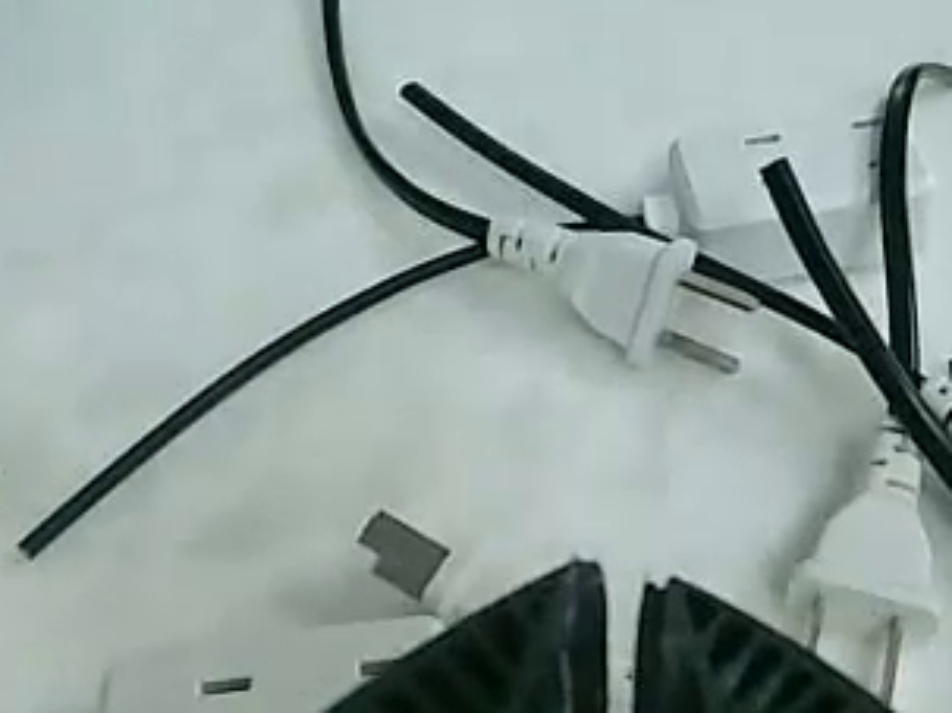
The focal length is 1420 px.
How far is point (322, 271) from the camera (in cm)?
27.5
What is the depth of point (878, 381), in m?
0.25
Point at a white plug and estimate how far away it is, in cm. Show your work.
Position in the image: (629, 287)
Endpoints: (610, 340), (623, 234)
Size in the image = √((623 - 610)² + (340 - 234)²) = 107 px
True size ≈ 2.0 cm
Distance = focal length × true size / size in the image = 1420 × 2.0 / 107 = 26.5 cm
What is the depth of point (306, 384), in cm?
25.7
